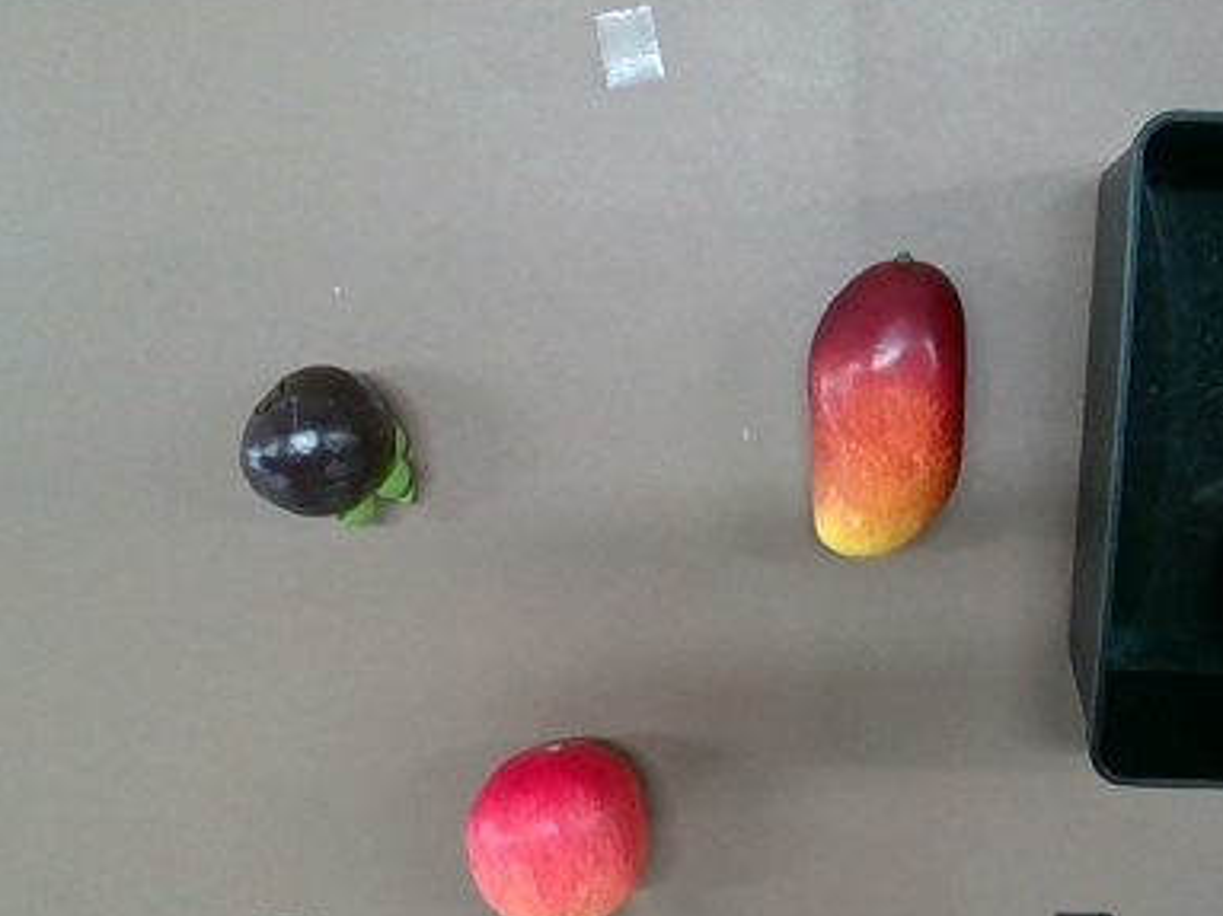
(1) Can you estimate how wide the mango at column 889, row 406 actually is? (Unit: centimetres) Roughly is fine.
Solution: 6 cm
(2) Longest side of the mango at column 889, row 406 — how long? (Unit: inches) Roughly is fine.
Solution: 5 in
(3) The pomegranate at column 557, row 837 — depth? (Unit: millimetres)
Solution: 512 mm
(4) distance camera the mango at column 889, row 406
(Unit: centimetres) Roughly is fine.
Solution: 48 cm
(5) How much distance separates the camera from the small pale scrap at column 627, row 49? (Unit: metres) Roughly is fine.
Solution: 0.51 m
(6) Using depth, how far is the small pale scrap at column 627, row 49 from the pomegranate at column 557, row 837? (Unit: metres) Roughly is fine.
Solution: 0.33 m
